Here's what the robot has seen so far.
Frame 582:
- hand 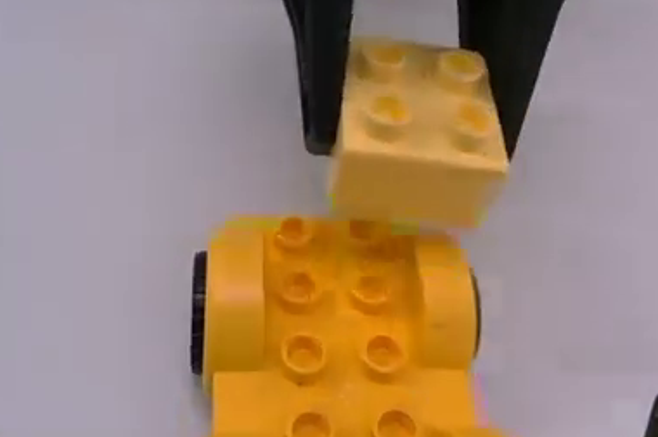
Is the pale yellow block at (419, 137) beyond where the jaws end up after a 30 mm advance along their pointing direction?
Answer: yes
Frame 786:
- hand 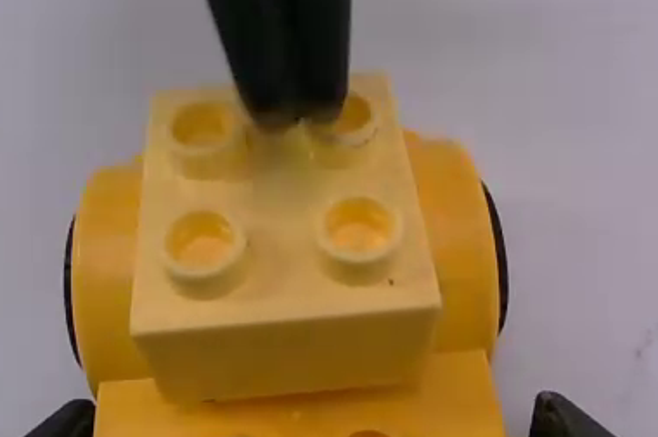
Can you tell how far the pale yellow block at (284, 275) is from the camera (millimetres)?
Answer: Measured from the camera, the pale yellow block at (284, 275) is 71 mm away.
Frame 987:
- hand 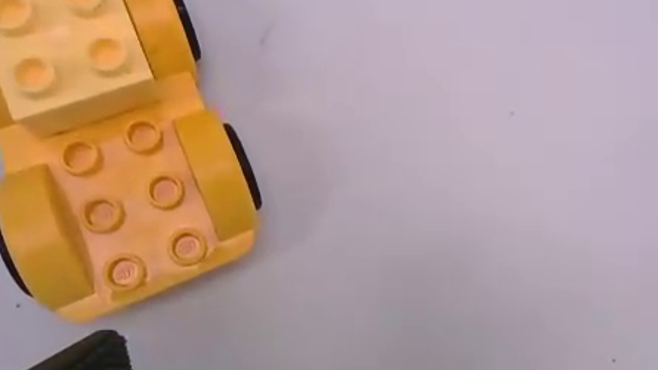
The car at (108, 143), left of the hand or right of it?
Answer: With respect to the fingers, the car at (108, 143) is located on the left.
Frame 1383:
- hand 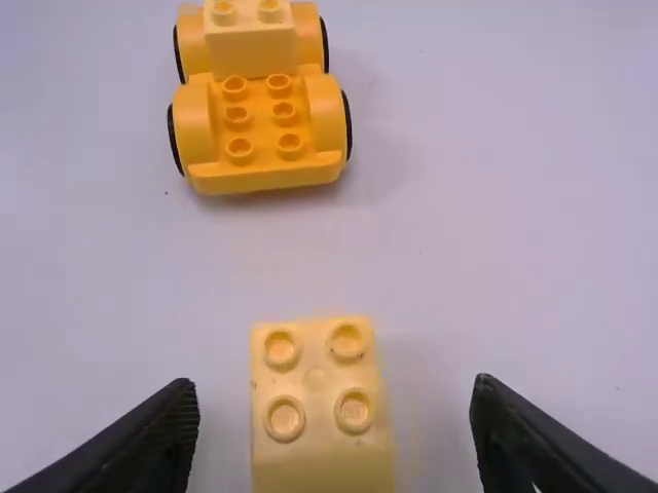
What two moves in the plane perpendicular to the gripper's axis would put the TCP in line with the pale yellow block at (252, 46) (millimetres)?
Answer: For the TCP to aim directly at the pale yellow block at (252, 46), the required in-plane correction is 29 mm left and 76 mm up.
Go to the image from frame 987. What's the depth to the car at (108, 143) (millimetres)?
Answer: The z-distance from the camera to the car at (108, 143) is 150 mm.
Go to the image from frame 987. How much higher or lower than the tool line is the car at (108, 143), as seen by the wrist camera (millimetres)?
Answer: Viewed through the wrist-mounted camera, the car at (108, 143) is displaced vertically from the gripper's boresight by 8 mm up.
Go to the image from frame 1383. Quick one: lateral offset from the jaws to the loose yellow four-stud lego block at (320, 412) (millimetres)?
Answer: Measured sideways from the fingers, the position of the loose yellow four-stud lego block at (320, 412) is 3 mm left.
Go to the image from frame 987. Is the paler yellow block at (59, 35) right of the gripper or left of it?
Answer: The side of the gripper that the paler yellow block at (59, 35) is on is the left.
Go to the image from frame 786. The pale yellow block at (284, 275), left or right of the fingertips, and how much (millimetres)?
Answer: The side-to-side move that centers the gripper on the pale yellow block at (284, 275) is 3 mm left.
